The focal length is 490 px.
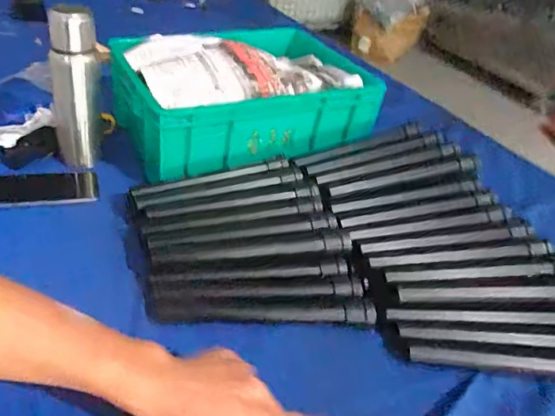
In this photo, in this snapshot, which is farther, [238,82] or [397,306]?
[238,82]

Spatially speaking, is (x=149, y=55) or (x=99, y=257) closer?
(x=99, y=257)

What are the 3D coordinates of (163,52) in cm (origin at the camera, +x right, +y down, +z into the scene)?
(-20.1, -27.3, 82.5)

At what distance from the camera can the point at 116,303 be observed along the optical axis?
538mm

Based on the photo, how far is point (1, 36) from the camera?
3.749ft

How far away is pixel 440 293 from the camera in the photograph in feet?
2.01

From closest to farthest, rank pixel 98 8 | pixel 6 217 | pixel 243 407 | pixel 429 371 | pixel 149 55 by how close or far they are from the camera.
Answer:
pixel 243 407 → pixel 429 371 → pixel 6 217 → pixel 149 55 → pixel 98 8

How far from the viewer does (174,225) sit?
2.040 feet

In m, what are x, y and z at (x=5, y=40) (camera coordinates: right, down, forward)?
(-0.693, -0.427, 1.144)

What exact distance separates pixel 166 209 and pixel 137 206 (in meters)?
0.04

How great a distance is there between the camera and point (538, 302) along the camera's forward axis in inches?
24.49

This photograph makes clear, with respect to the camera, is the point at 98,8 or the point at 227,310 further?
the point at 98,8

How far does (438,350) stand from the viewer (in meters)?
0.56

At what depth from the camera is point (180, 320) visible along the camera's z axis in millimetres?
541

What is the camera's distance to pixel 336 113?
78.5 centimetres

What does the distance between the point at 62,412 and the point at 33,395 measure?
33 mm

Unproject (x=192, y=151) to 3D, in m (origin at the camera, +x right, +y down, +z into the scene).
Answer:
(-0.126, -0.084, 0.697)

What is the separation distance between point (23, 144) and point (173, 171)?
0.872 ft

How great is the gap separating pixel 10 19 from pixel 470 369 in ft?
4.11

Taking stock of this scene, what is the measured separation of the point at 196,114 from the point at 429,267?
359 millimetres

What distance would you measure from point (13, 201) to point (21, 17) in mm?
773

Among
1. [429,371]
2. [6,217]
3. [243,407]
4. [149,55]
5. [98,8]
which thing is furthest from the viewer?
[98,8]

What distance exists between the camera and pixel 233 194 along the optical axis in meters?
0.68
